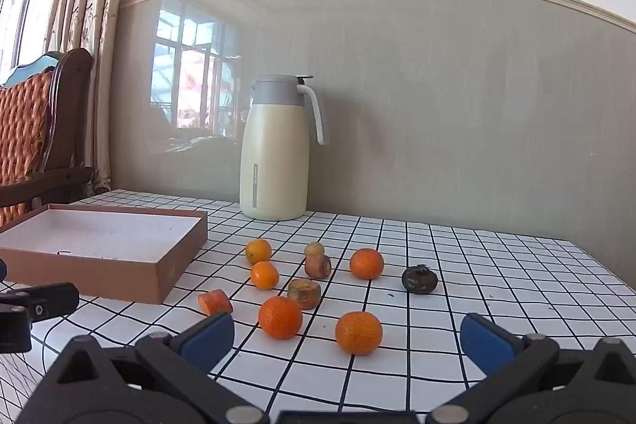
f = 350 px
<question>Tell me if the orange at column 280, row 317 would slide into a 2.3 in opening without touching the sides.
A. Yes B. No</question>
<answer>A.</answer>
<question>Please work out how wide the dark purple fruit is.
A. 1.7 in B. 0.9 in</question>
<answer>A.</answer>
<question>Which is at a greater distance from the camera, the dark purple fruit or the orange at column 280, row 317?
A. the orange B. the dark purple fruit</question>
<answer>B.</answer>
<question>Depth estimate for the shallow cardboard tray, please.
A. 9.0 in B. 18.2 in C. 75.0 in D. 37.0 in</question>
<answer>B.</answer>
